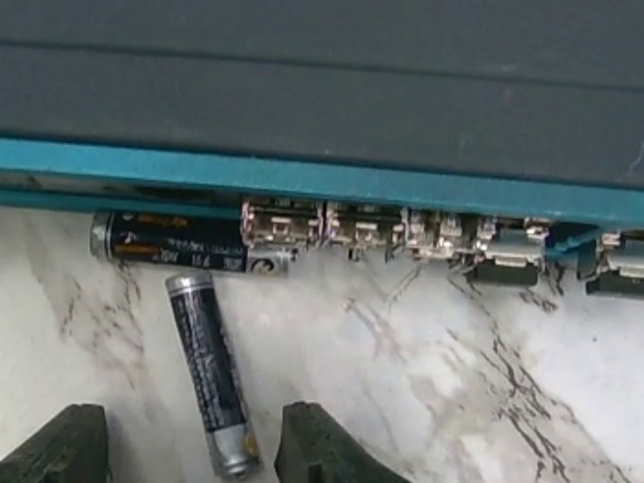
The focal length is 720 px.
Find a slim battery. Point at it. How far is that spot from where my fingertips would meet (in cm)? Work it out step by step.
Where the fingertips would meet: pixel (193, 420), depth: about 14.9 cm
Slim battery: pixel (232, 445), depth: about 14.6 cm
Ahead = object depth - fingertip depth = 14.6 - 14.9 = -0.3 cm
Right of the fingertips: about 0.8 cm
Down from the fingertips: about 0.5 cm
Total distance = sqrt(ahead^2 + right^2 + down^2) = sqrt((-0.3)^2 + 0.8^2 + 0.5^2) = 1.0 cm
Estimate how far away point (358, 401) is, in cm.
15.3
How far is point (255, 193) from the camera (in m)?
0.12
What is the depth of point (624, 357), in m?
0.15
